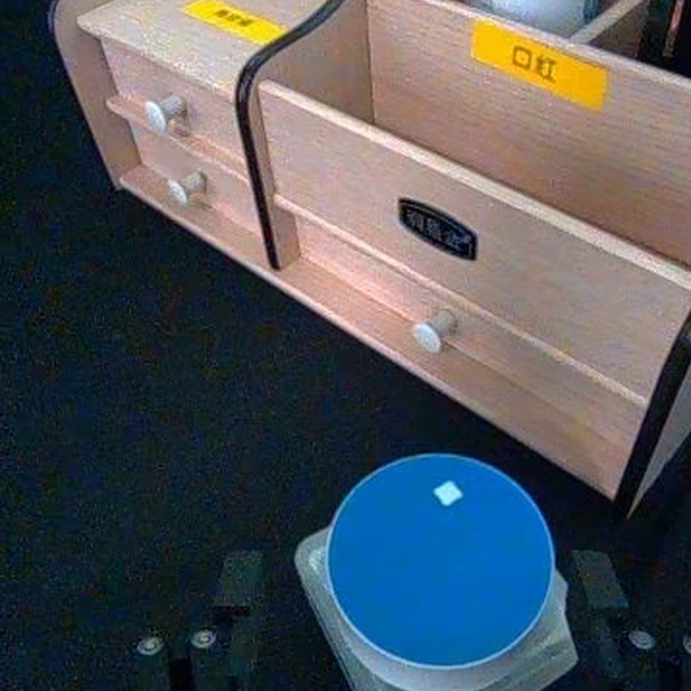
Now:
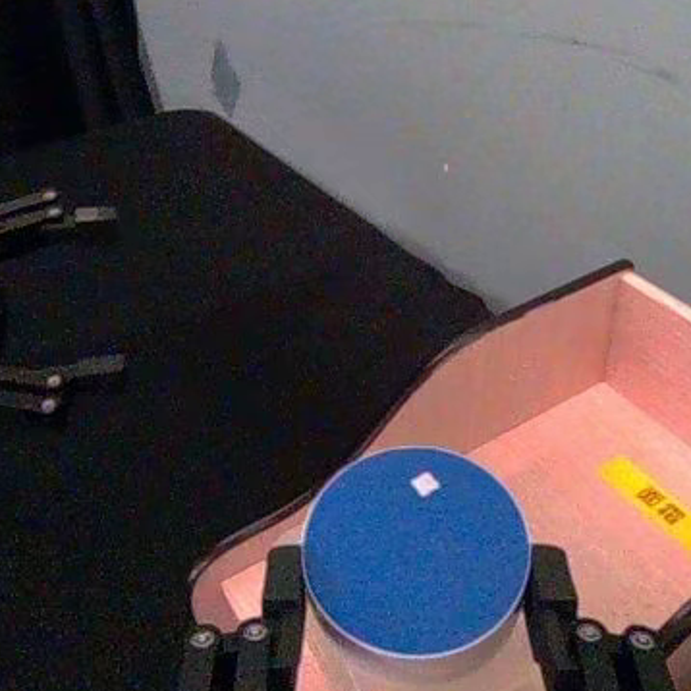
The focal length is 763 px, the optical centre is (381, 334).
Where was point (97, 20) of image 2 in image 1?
out of view
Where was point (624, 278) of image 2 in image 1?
out of view
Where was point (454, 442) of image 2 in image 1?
out of view
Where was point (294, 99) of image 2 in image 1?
out of view
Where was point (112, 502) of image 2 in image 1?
out of view
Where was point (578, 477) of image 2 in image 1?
out of view
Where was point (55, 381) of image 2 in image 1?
out of view
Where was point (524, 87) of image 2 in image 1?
out of view
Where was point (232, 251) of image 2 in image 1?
out of view
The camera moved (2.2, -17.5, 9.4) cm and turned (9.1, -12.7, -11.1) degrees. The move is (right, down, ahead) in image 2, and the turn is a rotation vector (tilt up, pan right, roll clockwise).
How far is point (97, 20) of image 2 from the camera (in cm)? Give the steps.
Same point in image 1: out of view, so can't triangulate
Depth ~ 83.0 cm
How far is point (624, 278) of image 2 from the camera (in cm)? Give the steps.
Same point in image 1: out of view, so can't triangulate
Depth ~ 28.2 cm
